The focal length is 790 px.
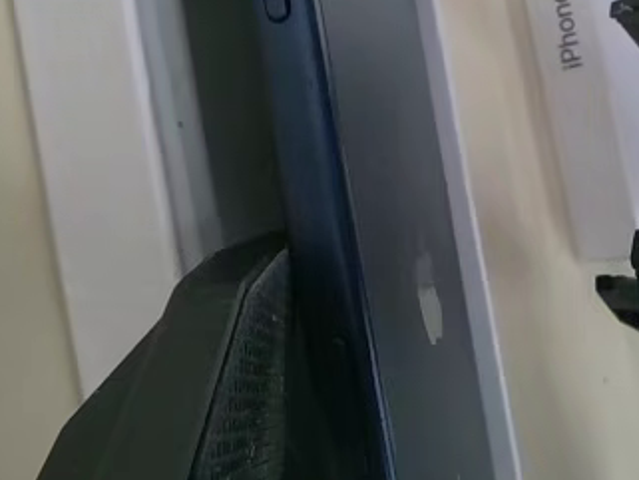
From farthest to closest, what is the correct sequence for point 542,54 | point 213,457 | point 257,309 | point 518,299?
1. point 542,54
2. point 518,299
3. point 257,309
4. point 213,457

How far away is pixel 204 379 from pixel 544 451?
204 mm

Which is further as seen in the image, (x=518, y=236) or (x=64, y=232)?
(x=518, y=236)

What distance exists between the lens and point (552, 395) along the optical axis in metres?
0.262

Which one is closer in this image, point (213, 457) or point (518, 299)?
point (213, 457)

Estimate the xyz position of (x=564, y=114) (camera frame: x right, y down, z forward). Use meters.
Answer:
(0.098, -0.050, 0.307)

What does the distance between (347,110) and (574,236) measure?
0.234 meters

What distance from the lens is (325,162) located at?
97 mm

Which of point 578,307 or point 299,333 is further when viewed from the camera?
point 578,307

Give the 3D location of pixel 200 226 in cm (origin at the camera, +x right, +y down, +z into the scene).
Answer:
(-1.5, -0.2, 10.3)

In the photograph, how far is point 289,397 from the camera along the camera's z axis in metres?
0.105

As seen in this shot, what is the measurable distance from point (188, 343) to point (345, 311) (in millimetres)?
26

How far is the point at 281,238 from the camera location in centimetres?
10.2

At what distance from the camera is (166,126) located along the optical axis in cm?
10.2

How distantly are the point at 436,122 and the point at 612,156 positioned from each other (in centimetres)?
16.1

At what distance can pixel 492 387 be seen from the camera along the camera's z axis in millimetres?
181

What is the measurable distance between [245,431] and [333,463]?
0.096 feet

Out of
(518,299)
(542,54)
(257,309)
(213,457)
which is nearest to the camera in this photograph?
(213,457)

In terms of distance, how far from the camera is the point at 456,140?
181 mm

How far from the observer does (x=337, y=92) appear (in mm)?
99

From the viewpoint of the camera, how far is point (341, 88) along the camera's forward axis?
0.101 m

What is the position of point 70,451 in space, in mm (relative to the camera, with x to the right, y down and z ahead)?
(-21, 18, 71)

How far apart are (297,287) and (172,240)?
0.017 meters
